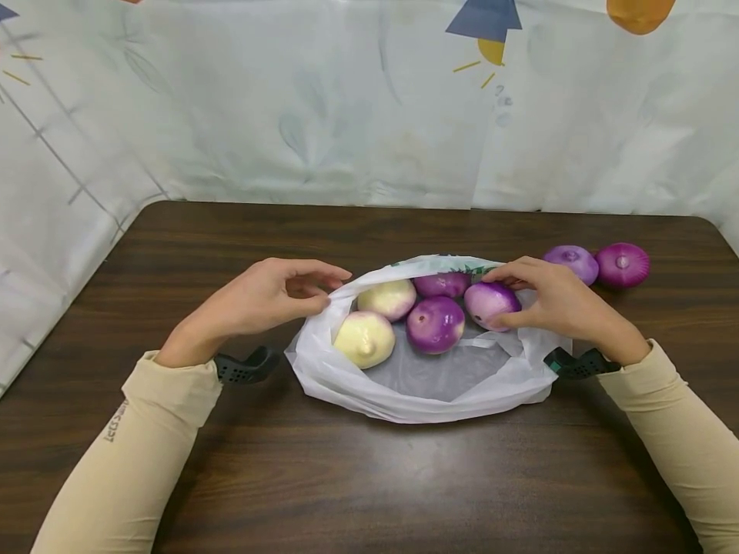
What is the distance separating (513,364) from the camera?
388mm

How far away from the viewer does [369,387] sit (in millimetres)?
352

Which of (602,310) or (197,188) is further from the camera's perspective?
(197,188)

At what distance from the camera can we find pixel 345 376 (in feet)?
1.170

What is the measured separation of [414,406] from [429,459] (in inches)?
3.24

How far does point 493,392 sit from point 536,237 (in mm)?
335

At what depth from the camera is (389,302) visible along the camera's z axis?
1.469 feet

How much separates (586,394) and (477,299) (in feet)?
0.608

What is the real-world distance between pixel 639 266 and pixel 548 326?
23.0cm

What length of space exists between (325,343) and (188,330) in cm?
12.0

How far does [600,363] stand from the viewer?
0.336 m

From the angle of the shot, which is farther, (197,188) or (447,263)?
(197,188)

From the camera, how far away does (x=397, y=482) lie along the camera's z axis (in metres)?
0.368

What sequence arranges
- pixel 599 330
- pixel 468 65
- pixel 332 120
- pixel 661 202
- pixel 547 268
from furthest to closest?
pixel 661 202 → pixel 332 120 → pixel 468 65 → pixel 547 268 → pixel 599 330

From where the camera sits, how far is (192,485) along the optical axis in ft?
1.281

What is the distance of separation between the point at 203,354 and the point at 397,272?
211 millimetres

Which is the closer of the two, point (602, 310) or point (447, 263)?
point (602, 310)

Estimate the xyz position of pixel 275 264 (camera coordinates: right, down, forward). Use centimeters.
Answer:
(-9.0, -1.4, 37.0)

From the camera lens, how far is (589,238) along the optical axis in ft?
1.797

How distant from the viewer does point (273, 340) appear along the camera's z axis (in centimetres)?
48.5

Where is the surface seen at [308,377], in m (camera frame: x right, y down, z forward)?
(-0.061, 0.114, 0.379)

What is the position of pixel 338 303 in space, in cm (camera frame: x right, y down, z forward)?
(-3.4, 3.4, 41.6)

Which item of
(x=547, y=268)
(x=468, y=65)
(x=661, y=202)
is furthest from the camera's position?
(x=661, y=202)
